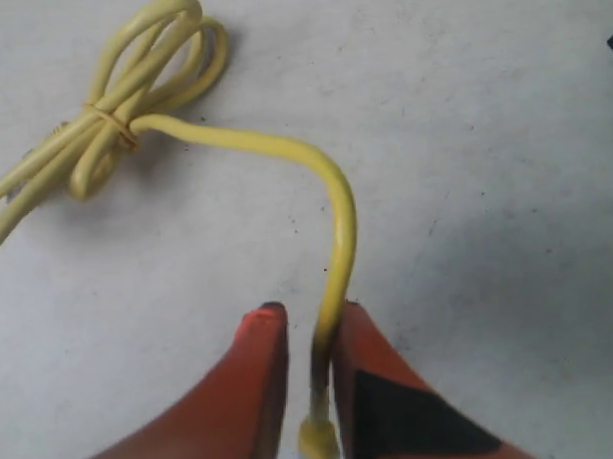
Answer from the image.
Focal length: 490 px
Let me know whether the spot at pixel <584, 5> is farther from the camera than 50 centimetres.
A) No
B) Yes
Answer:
A)
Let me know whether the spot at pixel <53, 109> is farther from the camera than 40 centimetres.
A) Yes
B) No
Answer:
B)
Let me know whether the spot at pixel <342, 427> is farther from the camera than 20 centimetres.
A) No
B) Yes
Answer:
A)
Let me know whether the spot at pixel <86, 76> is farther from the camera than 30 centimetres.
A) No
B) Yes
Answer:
A)
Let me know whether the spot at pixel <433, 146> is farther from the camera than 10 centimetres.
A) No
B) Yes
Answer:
B)
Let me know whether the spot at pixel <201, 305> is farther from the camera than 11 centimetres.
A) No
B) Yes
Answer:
B)
